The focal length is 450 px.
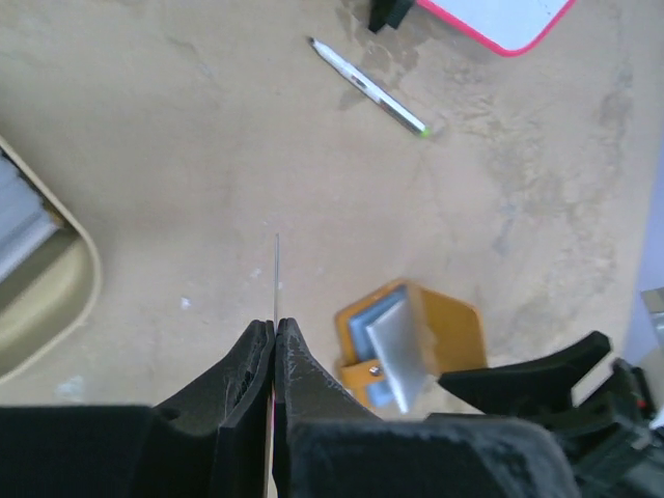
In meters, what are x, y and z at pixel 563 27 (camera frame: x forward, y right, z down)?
(0.489, 0.244, -0.234)

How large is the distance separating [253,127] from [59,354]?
187mm

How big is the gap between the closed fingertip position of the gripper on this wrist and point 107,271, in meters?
0.162

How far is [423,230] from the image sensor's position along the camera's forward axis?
414mm

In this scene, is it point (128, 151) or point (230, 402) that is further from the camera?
point (128, 151)

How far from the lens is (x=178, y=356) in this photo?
0.295 metres

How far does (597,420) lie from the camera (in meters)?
0.255

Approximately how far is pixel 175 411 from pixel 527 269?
518mm

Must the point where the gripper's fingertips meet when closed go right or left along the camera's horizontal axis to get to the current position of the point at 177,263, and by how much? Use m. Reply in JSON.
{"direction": "left", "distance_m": 0.082}

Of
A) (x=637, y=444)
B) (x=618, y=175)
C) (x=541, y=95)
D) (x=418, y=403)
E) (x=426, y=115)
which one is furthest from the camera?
(x=618, y=175)

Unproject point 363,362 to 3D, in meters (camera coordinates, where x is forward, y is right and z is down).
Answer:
(0.376, 0.026, 0.095)

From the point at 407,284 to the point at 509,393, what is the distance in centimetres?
12.0

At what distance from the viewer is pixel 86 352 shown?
259mm

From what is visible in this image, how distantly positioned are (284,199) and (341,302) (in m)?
0.102

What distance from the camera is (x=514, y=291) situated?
51.8 cm

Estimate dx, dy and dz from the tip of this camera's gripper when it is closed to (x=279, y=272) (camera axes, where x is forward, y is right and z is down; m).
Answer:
(0.183, -0.021, -0.009)

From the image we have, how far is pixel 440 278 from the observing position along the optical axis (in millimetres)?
438

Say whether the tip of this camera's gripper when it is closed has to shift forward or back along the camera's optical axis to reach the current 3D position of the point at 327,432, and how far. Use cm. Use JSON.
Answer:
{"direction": "back", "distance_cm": 11.5}

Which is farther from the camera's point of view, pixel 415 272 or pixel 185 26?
pixel 415 272

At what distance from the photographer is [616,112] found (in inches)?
23.03

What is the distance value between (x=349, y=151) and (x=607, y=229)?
0.453 metres

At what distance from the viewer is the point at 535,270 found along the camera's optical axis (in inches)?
21.08

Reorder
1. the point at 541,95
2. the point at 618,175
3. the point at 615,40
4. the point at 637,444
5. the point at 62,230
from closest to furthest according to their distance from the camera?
the point at 62,230, the point at 637,444, the point at 541,95, the point at 615,40, the point at 618,175

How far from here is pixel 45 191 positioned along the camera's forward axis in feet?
0.647

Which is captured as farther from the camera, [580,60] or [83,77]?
[580,60]

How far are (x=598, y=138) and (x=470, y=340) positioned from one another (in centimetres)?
36.3

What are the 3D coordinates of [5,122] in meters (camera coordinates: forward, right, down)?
(0.217, -0.169, -0.065)
